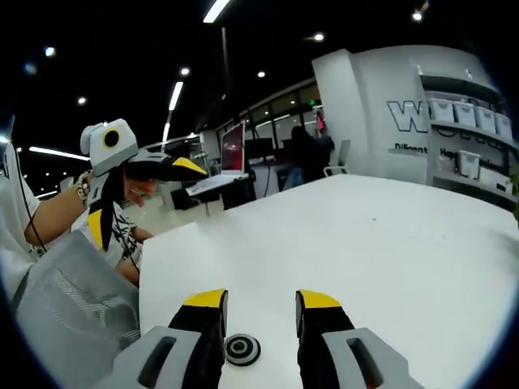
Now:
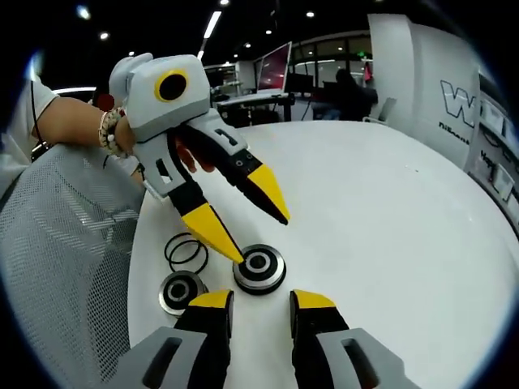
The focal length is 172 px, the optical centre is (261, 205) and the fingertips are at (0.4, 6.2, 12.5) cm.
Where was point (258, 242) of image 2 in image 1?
[237, 332]
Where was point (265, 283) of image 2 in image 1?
[246, 359]
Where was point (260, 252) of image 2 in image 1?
[240, 339]
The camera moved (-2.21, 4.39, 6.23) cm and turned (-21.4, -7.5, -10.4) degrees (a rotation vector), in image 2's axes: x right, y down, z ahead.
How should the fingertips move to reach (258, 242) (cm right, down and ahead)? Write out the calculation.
In image 1: (237, 332)
Lens distortion: too large to triangulate
Depth by eye ≈ 16.8 cm
Right of the camera = (x - centre x) × depth / focal length = (258 - 261) × 16.8 / 172 = -0.3 cm
Down from the camera = (y - centre y) × depth / focal length = (242 - 205) × 16.8 / 172 = 3.6 cm
Offset = (right, down, depth) - fingertips = (-0.3, 3.6, 16.8) - (0.4, 6.2, 12.5) = (-0.7, -2.6, 4.3) cm
Between the fingers? no
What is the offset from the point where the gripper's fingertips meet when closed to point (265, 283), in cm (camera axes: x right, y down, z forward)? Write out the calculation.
In image 1: (246, 359)
Lens distortion: too large to triangulate
Depth by eye ≈ 11.6 cm
Right of the camera ≈ 0.3 cm
Down from the camera ≈ 5.6 cm
Offset = (right, down, depth) - fingertips = (0.3, 5.6, 11.6) - (0.4, 6.2, 12.5) = (-0.1, -0.6, -0.9) cm
Between the fingers? yes
